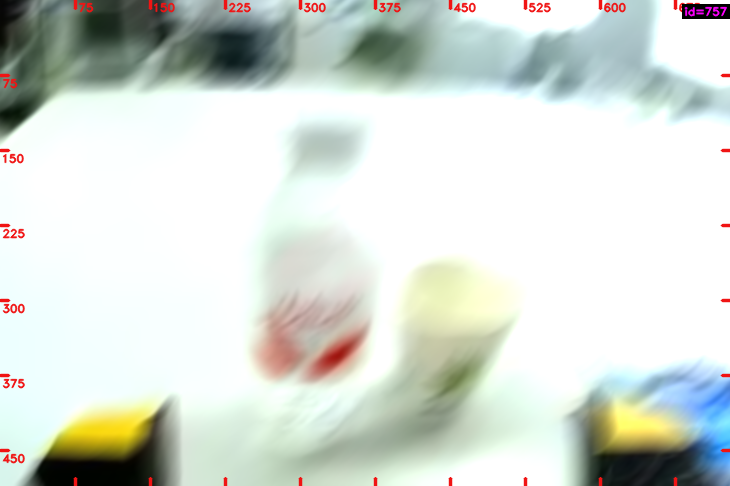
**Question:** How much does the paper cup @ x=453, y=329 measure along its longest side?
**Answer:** 88mm

